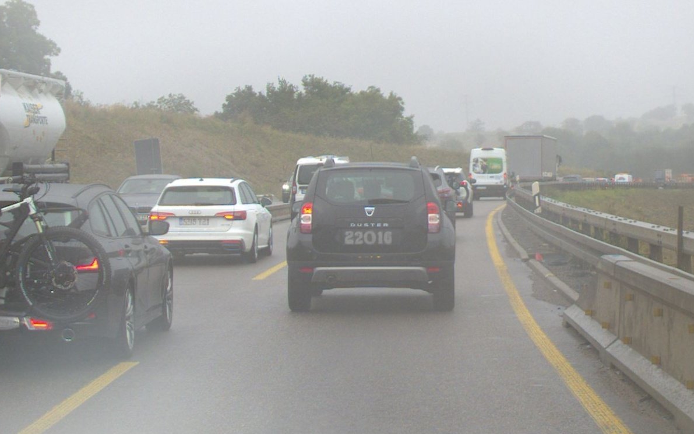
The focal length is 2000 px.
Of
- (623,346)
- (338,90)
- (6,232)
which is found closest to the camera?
(6,232)

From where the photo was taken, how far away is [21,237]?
14.4 metres

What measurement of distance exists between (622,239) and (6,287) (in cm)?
534

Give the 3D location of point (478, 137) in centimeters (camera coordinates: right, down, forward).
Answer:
(112, -68, 1694)

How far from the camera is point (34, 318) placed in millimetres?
14367

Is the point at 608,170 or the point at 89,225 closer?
the point at 89,225

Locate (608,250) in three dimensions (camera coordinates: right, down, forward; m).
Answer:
(2.21, 0.28, 16.84)

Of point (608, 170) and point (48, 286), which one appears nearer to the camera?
point (48, 286)

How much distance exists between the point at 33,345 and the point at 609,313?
5.31 m

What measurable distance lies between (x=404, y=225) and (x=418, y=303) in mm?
814

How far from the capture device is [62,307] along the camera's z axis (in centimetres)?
1448

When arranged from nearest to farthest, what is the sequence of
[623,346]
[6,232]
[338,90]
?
[6,232], [623,346], [338,90]

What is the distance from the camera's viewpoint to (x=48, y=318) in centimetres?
1438

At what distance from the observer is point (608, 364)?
16.8 m

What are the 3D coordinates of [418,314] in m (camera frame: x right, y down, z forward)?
(0.75, 1.00, 20.74)

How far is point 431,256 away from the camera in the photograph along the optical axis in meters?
20.5

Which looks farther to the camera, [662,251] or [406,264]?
[406,264]

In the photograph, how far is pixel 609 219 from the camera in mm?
16840

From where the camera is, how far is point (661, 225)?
55.2 feet

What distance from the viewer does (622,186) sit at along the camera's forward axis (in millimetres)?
16805

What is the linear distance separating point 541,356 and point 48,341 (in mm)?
4570

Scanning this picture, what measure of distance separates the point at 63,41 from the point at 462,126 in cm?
397

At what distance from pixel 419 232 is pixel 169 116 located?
258 inches
